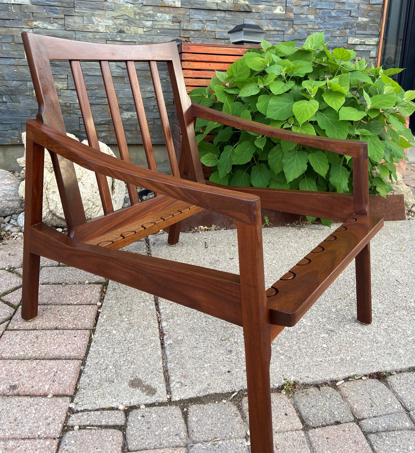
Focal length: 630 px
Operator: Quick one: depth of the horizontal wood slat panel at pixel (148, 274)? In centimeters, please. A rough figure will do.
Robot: 151 cm
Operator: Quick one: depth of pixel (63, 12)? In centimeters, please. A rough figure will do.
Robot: 321 cm
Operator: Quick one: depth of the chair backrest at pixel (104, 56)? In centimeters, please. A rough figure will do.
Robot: 193 cm
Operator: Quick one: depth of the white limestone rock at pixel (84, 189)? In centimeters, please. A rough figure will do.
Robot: 276 cm
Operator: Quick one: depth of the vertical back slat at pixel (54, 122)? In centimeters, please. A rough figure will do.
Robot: 174 cm
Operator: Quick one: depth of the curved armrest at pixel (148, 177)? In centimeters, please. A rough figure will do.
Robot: 141 cm
